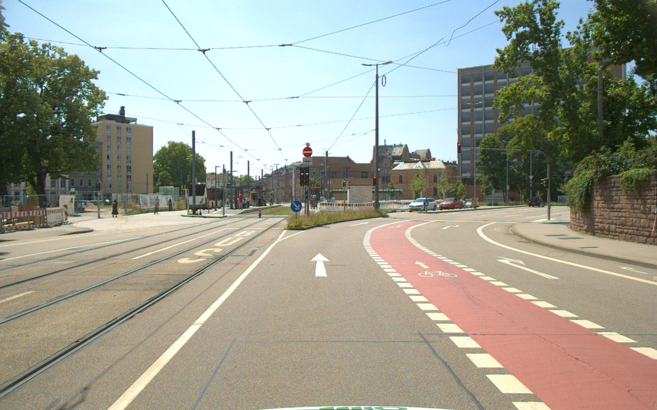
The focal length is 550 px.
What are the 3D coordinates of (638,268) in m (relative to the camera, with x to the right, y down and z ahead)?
(7.61, 1.58, 13.83)

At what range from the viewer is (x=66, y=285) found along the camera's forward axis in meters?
10.3

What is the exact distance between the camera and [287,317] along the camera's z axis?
24.7 ft

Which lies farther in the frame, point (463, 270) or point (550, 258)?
point (550, 258)

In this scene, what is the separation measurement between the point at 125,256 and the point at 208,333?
1011 centimetres

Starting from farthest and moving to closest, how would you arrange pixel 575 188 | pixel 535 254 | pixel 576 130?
pixel 576 130
pixel 575 188
pixel 535 254

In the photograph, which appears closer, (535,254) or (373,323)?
(373,323)

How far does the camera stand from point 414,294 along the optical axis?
9.45 m

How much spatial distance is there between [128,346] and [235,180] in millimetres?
74651

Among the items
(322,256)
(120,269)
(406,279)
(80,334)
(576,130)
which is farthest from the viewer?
(576,130)

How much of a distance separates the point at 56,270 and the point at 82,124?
217 feet

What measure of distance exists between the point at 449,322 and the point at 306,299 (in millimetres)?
2538

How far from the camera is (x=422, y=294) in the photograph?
30.9 ft

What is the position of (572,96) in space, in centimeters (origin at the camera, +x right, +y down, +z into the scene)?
(1513, -636, 3501)

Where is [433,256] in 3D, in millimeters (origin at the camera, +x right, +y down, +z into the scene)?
(2864, 1513, 15930)

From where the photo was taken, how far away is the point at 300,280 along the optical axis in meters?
10.9

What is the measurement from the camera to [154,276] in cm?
1154

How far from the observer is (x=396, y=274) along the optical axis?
12002 millimetres

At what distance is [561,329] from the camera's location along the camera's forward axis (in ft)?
22.5

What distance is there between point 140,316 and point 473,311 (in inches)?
185

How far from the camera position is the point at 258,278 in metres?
11.2

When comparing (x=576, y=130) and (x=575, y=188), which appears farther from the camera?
(x=576, y=130)

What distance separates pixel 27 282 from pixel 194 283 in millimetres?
3277
